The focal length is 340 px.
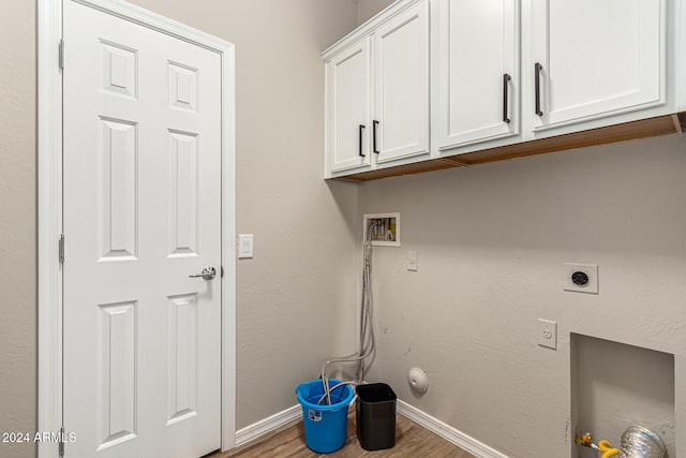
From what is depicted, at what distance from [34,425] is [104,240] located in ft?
2.33

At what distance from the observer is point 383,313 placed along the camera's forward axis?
7.20 feet

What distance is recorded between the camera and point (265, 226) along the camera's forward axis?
6.20 feet

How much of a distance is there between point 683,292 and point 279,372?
71.6 inches

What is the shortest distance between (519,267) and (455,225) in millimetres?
378

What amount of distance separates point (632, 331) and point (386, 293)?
121 centimetres

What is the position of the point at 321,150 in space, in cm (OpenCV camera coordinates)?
(-14, -49, 213)

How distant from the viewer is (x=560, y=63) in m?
1.16

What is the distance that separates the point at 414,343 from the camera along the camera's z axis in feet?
6.59

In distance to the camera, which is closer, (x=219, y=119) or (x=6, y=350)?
(x=6, y=350)

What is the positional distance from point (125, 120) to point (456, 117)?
1.40 metres

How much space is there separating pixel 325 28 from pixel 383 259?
1.50 metres

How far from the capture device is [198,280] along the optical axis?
5.42 feet

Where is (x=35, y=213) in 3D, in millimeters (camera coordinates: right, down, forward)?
(-1132, -55, 1255)

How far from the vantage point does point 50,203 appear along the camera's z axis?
4.17 feet

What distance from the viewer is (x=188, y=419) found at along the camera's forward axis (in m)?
1.63

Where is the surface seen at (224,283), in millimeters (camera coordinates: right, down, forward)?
(-602, 278, 1731)

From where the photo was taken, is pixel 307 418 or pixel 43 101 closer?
pixel 43 101

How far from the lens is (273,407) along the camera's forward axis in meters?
1.94

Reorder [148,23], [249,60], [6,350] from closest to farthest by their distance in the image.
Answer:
[6,350]
[148,23]
[249,60]

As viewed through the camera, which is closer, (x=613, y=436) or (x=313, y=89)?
(x=613, y=436)

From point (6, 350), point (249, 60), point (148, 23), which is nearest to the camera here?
point (6, 350)

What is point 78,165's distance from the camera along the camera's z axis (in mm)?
1333
